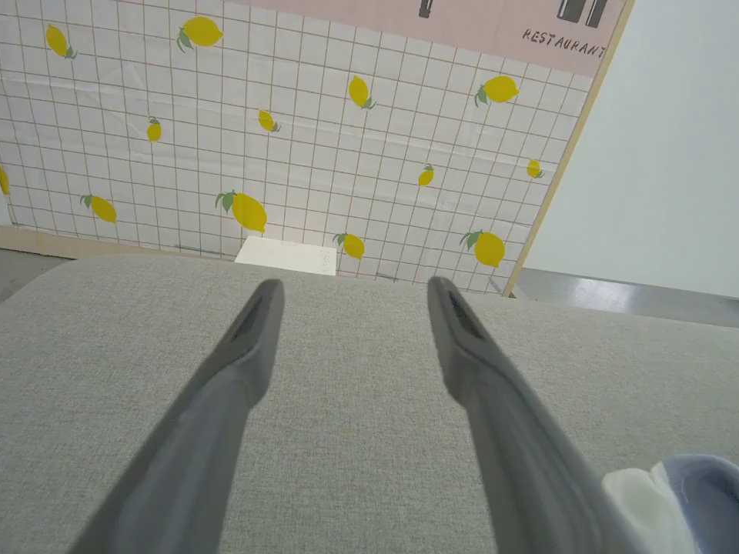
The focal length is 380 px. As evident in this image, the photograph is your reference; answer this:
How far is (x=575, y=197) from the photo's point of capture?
109.2 cm

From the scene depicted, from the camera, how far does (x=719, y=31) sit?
885 mm

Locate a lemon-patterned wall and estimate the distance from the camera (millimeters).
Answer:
[311, 138], 786 millimeters

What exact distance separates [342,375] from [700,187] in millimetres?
1312

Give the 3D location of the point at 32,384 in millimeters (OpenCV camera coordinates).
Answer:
(-220, 71, 225)

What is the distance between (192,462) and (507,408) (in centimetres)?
5.7

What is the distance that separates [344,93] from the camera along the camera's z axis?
74.5 cm

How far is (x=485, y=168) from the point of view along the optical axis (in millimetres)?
851

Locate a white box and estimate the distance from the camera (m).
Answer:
[287,254], 0.865 m

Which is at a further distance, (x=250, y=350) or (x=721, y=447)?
(x=721, y=447)

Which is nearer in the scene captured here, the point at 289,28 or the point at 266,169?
the point at 289,28

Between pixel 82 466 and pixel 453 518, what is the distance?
200 mm

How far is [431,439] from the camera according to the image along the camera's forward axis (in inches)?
9.68

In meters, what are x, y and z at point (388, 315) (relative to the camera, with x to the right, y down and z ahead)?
(0.017, 0.036, 0.358)

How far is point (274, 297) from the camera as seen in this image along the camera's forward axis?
0.324ft

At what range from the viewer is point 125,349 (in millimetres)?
263

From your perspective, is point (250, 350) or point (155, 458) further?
point (250, 350)

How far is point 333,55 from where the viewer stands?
0.71 m

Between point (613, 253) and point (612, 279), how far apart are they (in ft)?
0.33

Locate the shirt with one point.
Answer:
(734,493)
